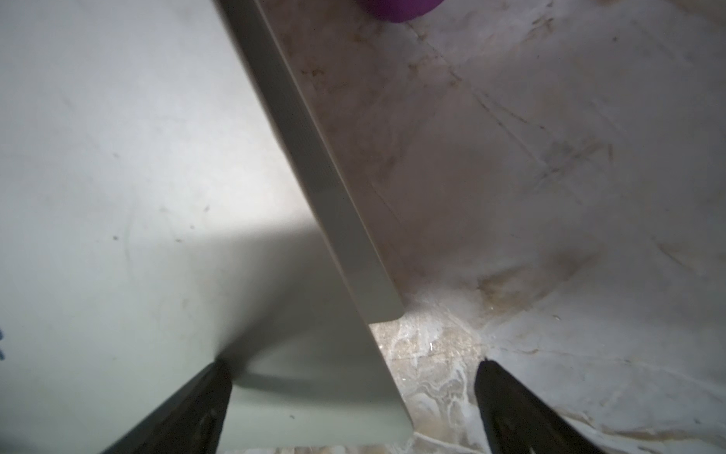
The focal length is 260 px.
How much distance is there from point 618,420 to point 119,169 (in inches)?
8.88

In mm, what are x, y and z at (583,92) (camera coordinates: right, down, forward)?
(106, -60, 129)

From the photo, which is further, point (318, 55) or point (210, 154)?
point (318, 55)

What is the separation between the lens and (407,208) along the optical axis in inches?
6.11

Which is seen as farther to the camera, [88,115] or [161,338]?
[161,338]

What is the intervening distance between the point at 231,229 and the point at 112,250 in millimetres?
36

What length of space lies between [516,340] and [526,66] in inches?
5.26

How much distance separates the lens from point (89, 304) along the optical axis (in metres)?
0.081

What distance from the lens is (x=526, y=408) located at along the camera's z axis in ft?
0.236

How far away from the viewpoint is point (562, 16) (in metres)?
0.128

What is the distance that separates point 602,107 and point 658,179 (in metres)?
0.039

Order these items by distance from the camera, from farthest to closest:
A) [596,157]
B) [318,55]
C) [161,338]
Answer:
[318,55]
[596,157]
[161,338]

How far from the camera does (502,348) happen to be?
0.147 meters

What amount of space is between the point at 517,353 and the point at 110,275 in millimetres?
181

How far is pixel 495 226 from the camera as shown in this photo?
0.144m

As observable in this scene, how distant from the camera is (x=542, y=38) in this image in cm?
13.1

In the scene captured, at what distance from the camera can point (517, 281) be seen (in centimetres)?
14.3

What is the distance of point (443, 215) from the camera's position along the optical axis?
0.150m

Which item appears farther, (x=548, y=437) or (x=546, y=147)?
(x=546, y=147)

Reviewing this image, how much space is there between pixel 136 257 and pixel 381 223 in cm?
11.7

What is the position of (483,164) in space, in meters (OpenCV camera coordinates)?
(0.065, -0.031, 0.143)

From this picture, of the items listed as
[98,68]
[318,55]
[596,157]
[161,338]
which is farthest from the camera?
[318,55]

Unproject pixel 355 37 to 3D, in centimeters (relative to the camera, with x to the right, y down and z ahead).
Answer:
(-0.5, -10.6, 15.5)
